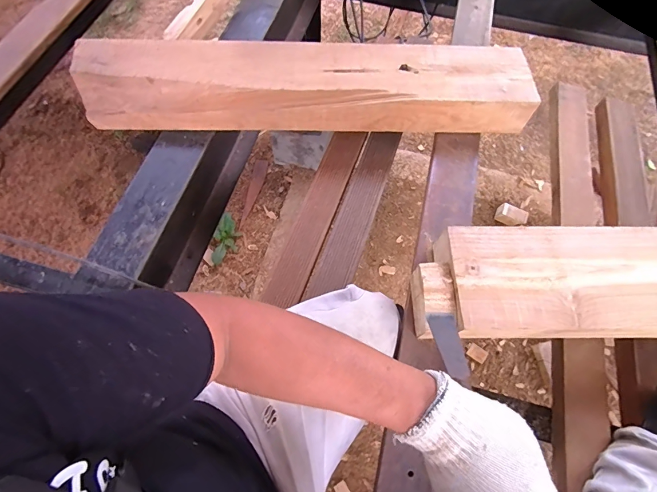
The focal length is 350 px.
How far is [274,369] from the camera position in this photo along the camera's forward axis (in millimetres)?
310

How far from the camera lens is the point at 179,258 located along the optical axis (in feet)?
2.671

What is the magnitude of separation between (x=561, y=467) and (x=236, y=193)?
1.608m

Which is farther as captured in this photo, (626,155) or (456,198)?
(626,155)

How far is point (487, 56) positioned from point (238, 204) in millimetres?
1289

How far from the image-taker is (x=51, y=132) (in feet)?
6.337

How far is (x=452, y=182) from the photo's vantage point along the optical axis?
0.678 meters

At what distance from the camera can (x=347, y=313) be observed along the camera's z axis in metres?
0.539

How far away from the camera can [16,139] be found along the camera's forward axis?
189.5cm

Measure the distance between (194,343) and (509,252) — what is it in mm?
456

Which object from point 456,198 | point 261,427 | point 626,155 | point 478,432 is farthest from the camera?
point 626,155

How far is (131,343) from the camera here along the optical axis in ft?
0.698

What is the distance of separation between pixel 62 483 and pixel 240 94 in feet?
2.083

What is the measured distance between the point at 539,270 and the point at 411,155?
1.510 metres

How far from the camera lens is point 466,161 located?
705mm

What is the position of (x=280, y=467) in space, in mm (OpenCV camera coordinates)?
(-52, 237, 378)

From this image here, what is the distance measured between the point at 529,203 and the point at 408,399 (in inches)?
68.06

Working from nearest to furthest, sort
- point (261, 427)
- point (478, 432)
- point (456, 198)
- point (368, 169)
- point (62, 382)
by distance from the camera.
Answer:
point (62, 382)
point (478, 432)
point (261, 427)
point (456, 198)
point (368, 169)

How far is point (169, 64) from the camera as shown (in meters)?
0.672

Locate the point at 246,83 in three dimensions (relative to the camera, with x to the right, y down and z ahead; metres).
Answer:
(-0.153, -0.304, 0.662)

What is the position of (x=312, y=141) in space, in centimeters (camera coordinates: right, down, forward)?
(-7.5, -49.6, 168.1)

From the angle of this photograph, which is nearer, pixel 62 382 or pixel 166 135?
pixel 62 382
